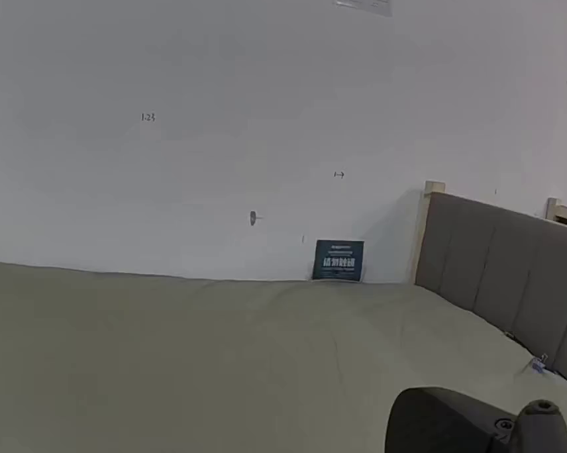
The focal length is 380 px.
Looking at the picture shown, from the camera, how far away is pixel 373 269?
4.311 ft

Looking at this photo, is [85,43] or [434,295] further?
[434,295]

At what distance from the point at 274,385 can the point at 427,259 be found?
0.775 m

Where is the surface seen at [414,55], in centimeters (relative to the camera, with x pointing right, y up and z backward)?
(48.7, 57.3, -120.5)

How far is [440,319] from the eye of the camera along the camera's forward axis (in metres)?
0.918

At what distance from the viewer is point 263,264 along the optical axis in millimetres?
1193

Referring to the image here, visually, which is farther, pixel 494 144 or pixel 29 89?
pixel 494 144

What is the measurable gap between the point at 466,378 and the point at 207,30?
1.087m

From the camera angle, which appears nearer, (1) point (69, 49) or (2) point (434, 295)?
(1) point (69, 49)

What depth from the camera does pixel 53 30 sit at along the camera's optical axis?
85.2cm

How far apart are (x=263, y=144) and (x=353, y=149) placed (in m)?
0.301

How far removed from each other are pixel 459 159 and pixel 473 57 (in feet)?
1.309

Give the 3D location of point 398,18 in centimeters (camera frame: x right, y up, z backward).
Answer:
(43.6, 69.6, -116.1)

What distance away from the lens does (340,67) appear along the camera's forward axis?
3.728ft

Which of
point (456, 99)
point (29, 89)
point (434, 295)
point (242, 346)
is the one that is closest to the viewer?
point (242, 346)

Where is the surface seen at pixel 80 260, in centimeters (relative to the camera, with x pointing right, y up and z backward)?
(-60.6, -11.1, -102.0)

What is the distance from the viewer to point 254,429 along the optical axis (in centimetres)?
49.4

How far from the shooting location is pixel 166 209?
1068mm

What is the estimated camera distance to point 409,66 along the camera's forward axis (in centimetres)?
120.6

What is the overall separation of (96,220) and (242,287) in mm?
475

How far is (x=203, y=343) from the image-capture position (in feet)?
2.322

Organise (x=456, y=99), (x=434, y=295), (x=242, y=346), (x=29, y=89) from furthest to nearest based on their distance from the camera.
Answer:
(x=456, y=99), (x=434, y=295), (x=29, y=89), (x=242, y=346)

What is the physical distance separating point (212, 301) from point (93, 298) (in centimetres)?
29.8
